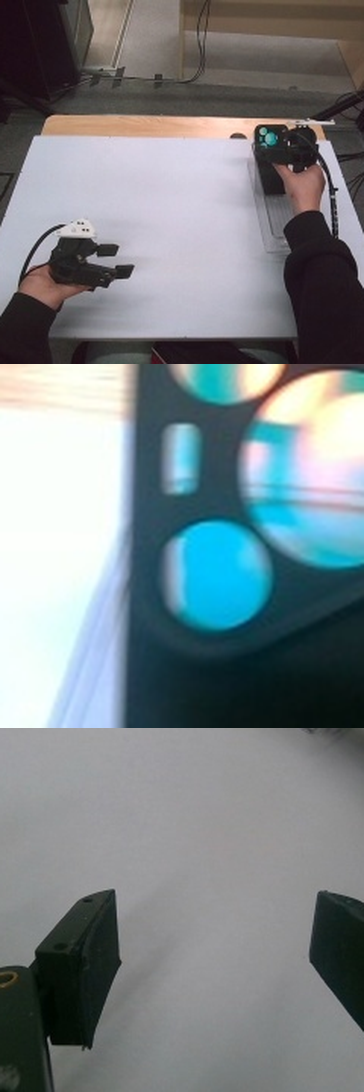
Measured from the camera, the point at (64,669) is 20.4cm away.
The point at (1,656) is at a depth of 21.2cm.
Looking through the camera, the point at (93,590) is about 21.8cm away.
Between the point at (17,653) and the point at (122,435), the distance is 8.7cm.
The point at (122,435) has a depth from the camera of 25.3cm.
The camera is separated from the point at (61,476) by 24.9cm.
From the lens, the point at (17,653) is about 21.1cm away.
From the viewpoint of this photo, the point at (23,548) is 23.3cm away.
